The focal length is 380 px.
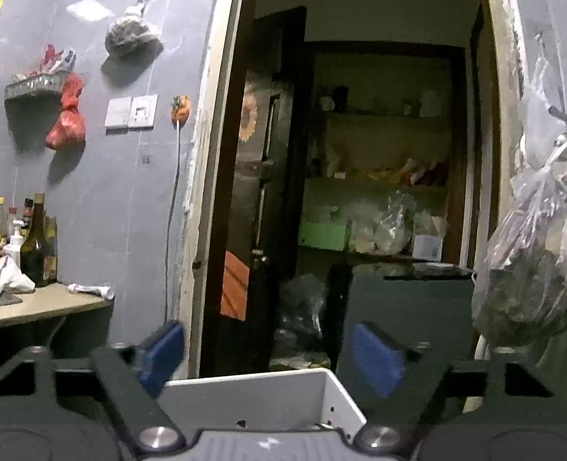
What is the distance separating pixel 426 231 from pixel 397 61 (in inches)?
38.08

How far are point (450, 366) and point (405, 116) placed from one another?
2.002m

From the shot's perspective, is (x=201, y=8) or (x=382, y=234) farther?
(x=382, y=234)

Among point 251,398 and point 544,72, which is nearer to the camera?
point 251,398

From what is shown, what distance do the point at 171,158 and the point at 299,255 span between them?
117.9 cm

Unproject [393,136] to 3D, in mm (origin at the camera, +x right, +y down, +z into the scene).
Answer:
(588, -504, 1925)

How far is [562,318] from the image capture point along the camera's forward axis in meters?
0.390

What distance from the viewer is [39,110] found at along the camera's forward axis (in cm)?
103.3

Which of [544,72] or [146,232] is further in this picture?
[146,232]

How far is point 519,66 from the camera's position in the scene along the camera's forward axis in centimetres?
65.5

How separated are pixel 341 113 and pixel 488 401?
2.075 m

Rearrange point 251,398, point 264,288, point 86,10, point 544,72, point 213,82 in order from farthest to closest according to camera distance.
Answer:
1. point 264,288
2. point 86,10
3. point 213,82
4. point 544,72
5. point 251,398

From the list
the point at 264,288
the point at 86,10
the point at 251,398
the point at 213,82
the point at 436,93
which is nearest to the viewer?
the point at 251,398

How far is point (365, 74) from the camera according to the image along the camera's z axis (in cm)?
198.6

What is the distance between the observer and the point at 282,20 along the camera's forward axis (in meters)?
1.628

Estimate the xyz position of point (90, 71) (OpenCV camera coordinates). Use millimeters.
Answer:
(-591, -496, 984)

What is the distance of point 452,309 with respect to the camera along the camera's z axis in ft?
3.395

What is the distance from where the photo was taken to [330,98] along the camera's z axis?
2.027 metres

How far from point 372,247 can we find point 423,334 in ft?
2.967

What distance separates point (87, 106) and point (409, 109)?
61.71 inches

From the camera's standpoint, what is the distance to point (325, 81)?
6.706 feet

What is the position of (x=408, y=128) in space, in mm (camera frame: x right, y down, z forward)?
(674, -548, 1898)

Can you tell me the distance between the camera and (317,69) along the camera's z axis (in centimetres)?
206.2
